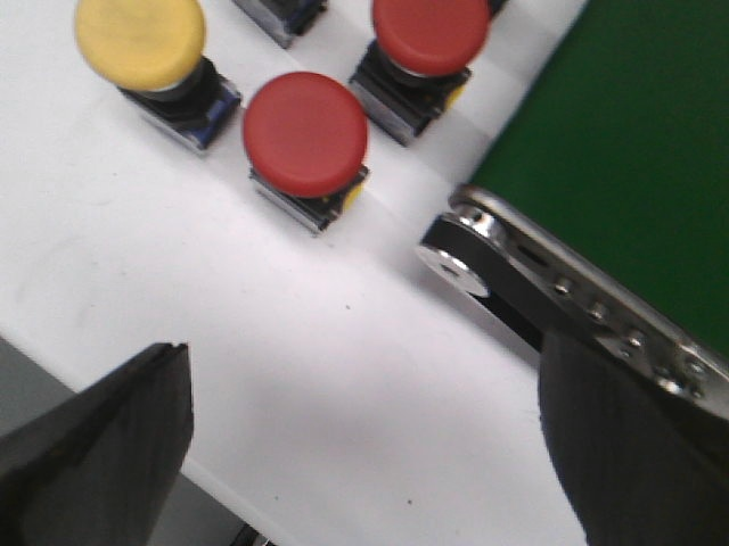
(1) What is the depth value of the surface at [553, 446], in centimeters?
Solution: Its depth is about 11 cm.
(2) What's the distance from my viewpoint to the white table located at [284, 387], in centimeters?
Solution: The depth is 23 cm.
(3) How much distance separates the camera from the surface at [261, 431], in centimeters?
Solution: The camera is 23 cm from the surface at [261, 431].
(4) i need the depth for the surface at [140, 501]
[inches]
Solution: About 4 in from the camera.
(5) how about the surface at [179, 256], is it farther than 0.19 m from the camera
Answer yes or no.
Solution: yes
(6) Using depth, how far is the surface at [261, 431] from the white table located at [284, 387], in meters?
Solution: 0.02 m
